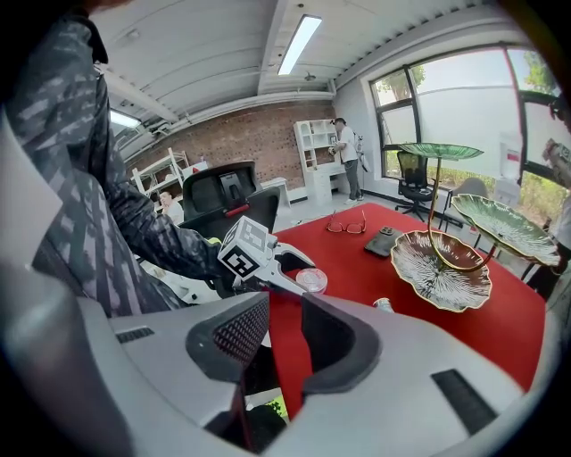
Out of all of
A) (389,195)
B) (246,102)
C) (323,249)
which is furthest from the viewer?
(389,195)

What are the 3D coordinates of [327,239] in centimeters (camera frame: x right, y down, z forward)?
(15.2, 4.9, 45.3)

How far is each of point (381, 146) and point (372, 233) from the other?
131.85 inches

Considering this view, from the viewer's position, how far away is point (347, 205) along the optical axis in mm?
2727

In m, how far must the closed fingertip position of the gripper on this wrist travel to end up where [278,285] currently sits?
0.14

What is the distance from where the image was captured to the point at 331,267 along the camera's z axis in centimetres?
33.9

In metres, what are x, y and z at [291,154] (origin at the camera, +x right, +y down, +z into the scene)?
(0.182, -1.799, 3.197)

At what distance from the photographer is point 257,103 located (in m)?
2.23

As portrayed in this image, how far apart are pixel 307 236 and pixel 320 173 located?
2.83 m

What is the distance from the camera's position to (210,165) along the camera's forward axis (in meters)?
2.81

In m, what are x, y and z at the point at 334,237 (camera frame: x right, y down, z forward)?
(0.174, 0.043, 0.453)

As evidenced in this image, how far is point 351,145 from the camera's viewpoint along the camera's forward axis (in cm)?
227.2

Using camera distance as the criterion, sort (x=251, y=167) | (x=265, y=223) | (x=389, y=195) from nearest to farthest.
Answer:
1. (x=251, y=167)
2. (x=265, y=223)
3. (x=389, y=195)

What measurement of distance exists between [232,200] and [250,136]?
10.424 ft

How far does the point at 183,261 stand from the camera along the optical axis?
9.77 inches

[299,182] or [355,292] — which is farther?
[299,182]

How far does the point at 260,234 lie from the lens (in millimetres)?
256

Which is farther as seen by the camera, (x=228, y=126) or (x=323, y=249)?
(x=228, y=126)

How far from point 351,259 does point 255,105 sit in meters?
3.45

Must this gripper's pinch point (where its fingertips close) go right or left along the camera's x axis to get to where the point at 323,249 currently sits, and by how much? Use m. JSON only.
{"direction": "right", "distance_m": 0.131}

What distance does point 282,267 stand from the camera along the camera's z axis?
327 mm

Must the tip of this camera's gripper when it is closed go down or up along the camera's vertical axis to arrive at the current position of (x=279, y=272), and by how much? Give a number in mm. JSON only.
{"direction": "down", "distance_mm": 38}

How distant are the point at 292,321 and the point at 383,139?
3.74m

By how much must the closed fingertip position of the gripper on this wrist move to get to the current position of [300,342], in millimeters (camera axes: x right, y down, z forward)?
(35, 154, 87)

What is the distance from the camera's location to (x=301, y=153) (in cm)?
312.6

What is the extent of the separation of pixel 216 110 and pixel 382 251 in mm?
3340

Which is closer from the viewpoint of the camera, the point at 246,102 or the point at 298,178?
the point at 246,102
